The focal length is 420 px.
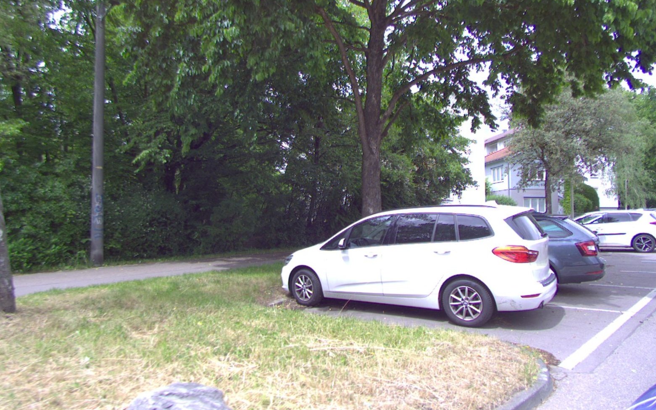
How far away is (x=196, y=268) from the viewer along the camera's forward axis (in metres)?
10.5

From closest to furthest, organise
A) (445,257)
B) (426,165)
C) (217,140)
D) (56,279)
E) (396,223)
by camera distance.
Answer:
(445,257) < (396,223) < (56,279) < (217,140) < (426,165)

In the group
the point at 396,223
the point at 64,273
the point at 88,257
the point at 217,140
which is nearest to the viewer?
the point at 396,223

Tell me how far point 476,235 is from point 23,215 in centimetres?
1104

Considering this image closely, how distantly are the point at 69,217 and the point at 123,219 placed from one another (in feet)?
5.40

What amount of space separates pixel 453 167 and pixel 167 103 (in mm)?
16456

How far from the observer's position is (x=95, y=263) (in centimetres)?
1118

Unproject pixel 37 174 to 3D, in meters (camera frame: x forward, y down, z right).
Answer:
(12.75, -0.95, -9.24)

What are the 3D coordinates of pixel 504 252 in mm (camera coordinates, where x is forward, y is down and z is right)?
(5510, 588, 2260)

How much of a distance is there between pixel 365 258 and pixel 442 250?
4.06 feet

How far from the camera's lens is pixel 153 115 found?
42.6 ft

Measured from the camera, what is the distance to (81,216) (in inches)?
452

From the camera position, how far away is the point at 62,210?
433 inches

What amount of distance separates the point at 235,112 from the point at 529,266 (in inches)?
367

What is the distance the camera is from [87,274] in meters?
9.44

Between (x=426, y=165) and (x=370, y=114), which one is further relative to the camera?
(x=426, y=165)

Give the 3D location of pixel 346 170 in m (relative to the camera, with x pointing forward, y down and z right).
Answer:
(16.70, -1.33, 0.72)

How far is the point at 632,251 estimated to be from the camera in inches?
572

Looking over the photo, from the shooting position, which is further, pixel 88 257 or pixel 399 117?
pixel 399 117

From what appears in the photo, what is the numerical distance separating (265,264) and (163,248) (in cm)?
717

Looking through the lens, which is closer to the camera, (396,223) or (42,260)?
(396,223)

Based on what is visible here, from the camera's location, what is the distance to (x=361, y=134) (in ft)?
36.8

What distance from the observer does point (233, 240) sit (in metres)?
16.2
